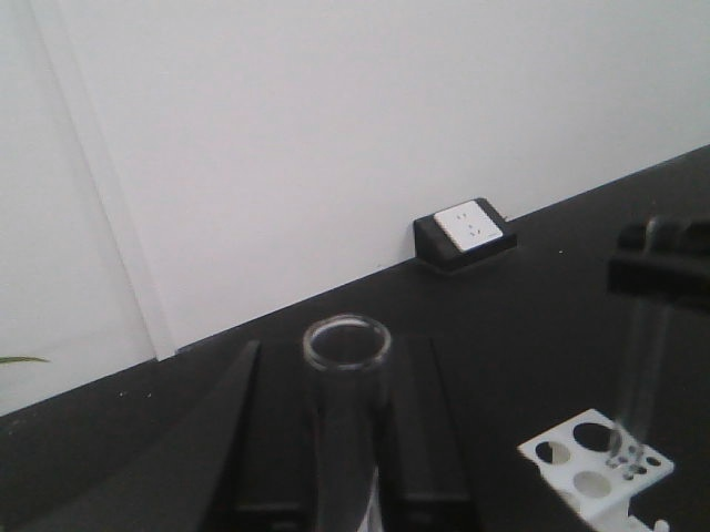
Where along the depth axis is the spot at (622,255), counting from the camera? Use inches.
I'd estimate 12.3 in.

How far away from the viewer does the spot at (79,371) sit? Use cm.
About 72.8 cm from the camera.

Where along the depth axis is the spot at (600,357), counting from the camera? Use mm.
Maybe 635 mm.

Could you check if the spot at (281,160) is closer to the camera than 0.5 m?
no

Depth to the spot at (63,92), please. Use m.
The spot at (63,92) sits about 0.626 m away.

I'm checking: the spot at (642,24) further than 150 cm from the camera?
no

